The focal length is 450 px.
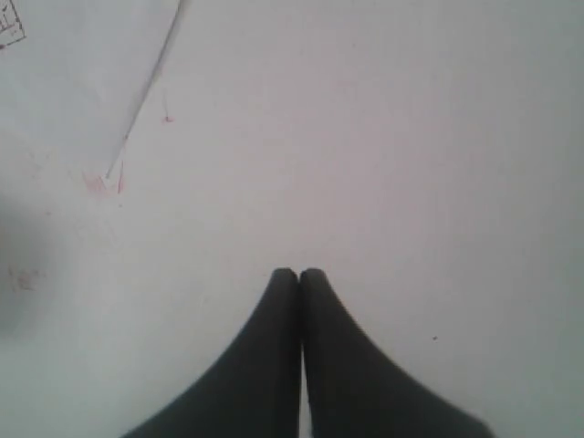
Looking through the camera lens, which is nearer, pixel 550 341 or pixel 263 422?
pixel 263 422

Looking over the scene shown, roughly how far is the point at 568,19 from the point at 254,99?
5.43 inches

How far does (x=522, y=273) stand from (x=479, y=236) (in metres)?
0.03

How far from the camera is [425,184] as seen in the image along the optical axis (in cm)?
20.8

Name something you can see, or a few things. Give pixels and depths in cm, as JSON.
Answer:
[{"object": "paper", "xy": [74, 55], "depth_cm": 21.7}]

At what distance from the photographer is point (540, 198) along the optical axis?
0.20 metres

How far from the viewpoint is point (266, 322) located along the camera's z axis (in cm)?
9.3

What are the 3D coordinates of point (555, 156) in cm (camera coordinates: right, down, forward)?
(11.6, -1.9, 20.0)

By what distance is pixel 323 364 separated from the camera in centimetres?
7.6

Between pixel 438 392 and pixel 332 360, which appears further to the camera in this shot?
pixel 438 392

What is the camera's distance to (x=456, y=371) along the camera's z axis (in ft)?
0.72

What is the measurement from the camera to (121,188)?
8.91 inches

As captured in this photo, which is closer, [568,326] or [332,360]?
[332,360]

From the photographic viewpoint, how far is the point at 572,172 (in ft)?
0.66

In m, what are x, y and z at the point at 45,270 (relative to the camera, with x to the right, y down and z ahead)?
(-0.129, 0.038, 0.239)

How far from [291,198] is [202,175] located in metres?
0.04

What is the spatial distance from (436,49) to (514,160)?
0.197 ft

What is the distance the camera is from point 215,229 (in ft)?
0.73
